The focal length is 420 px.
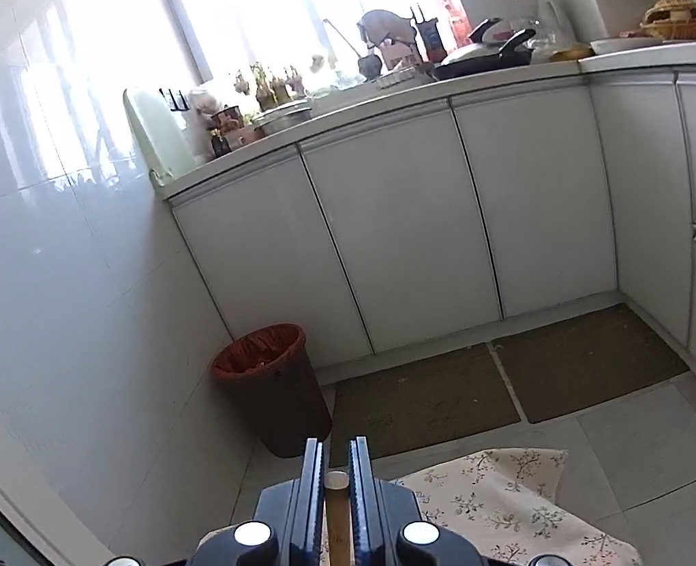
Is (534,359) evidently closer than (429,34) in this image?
Yes

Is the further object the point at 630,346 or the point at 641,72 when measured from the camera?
the point at 630,346

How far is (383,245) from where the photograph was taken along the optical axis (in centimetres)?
112.9

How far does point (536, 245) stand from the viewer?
3.621 ft

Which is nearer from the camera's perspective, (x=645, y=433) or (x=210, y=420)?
(x=645, y=433)

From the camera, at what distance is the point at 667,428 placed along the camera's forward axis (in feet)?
2.289

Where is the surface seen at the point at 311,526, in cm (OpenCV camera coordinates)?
(-0.7, 4.9, 7.5)

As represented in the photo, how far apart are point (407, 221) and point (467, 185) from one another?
188mm

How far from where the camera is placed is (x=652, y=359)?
902 millimetres

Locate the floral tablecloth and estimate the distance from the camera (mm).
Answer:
[536, 534], 397 mm

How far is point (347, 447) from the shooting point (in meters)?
1.036

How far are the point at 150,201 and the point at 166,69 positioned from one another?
65.9 centimetres

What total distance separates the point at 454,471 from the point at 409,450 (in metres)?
0.461

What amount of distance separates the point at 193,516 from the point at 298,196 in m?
0.824

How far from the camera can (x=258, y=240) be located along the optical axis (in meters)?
1.136

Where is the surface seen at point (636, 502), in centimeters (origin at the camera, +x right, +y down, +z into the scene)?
(56.5, 39.3, 58.3)

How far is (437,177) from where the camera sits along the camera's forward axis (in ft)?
3.447

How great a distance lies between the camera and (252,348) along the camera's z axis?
1163 millimetres
